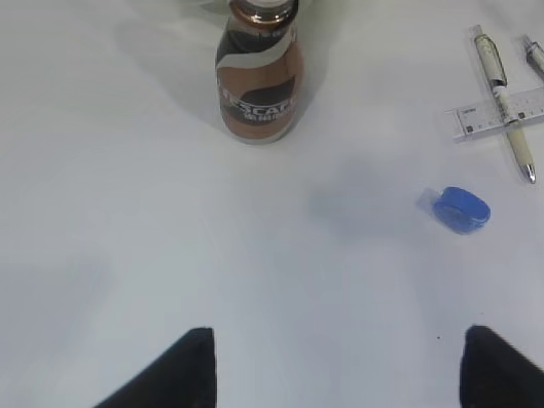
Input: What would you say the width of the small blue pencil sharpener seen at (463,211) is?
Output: 3.7 centimetres wide.
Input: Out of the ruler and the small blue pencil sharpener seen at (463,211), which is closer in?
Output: The small blue pencil sharpener is nearer.
